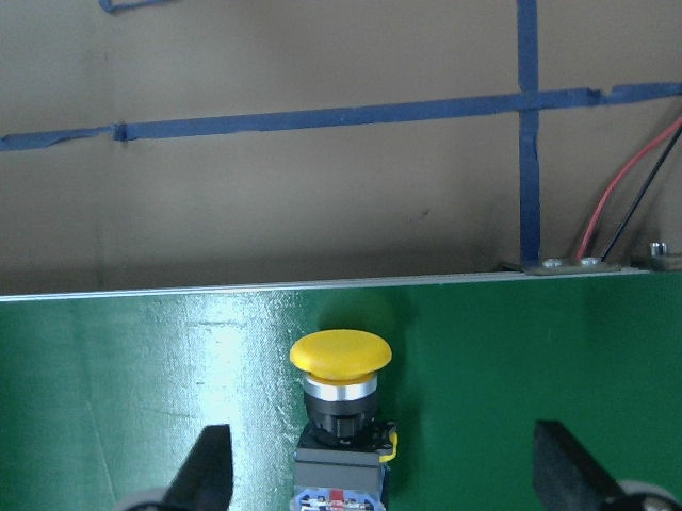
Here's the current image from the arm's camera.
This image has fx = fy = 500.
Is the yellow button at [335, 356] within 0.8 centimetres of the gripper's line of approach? no
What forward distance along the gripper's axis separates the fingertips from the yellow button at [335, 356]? 1.6 inches
